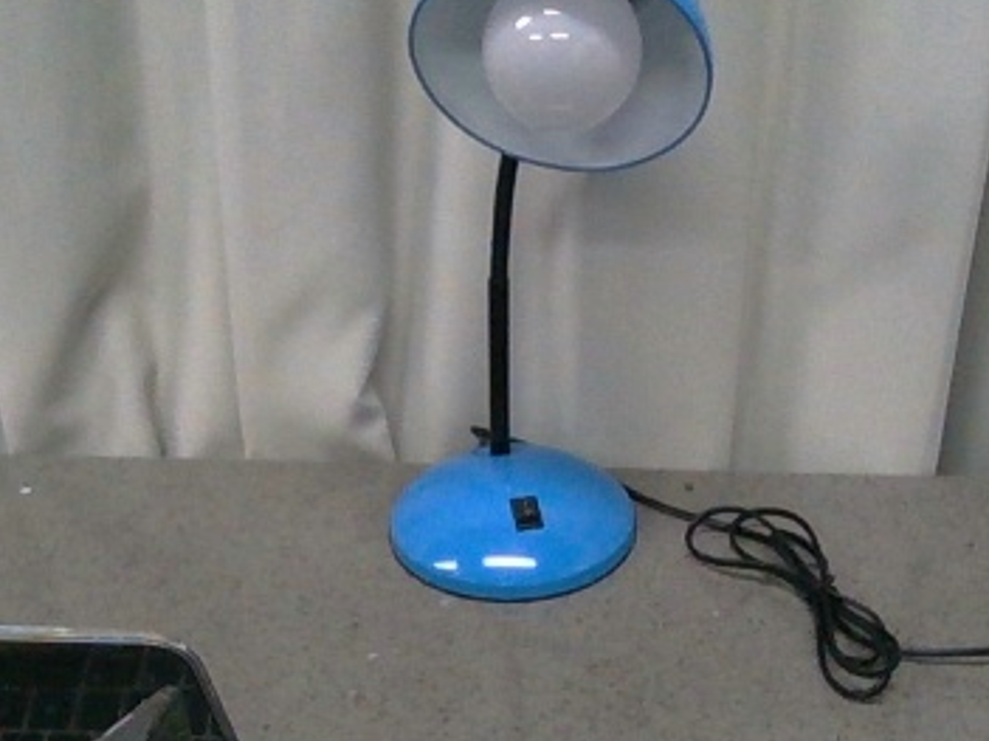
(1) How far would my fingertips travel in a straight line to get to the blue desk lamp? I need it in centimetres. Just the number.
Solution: 36.3
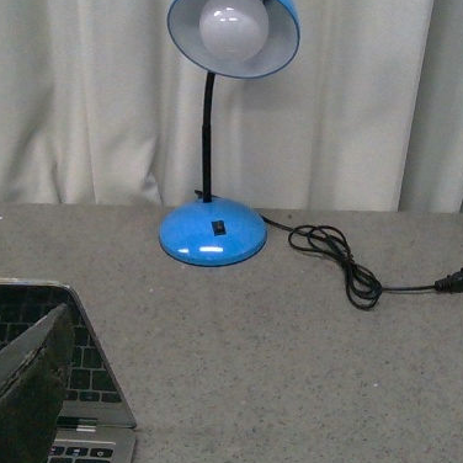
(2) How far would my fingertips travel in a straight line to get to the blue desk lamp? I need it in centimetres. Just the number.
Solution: 36.2
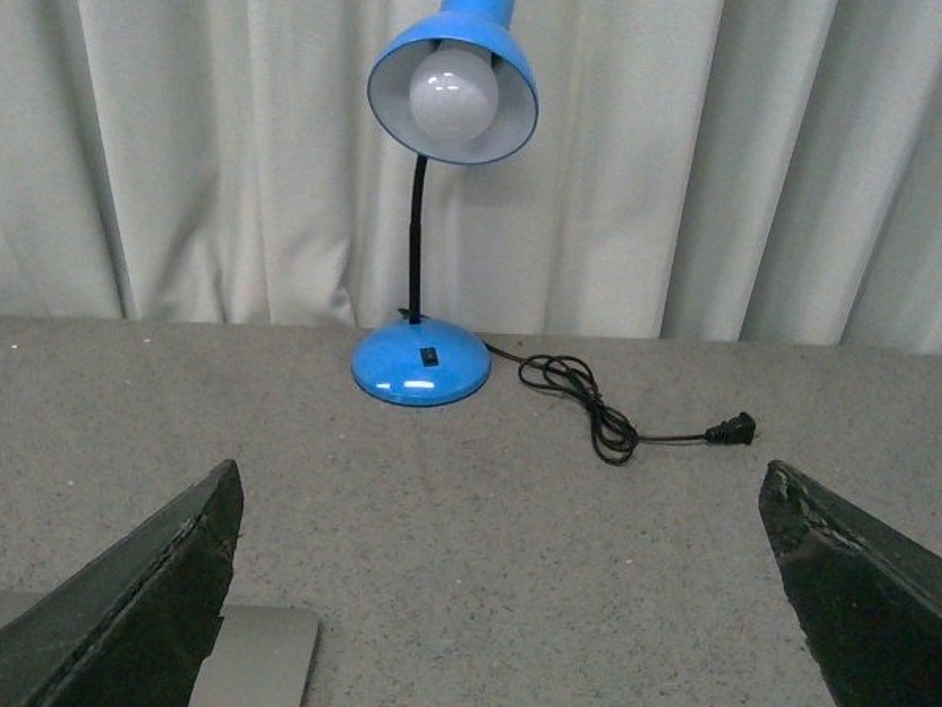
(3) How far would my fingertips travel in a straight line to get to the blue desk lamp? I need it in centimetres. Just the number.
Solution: 35.9
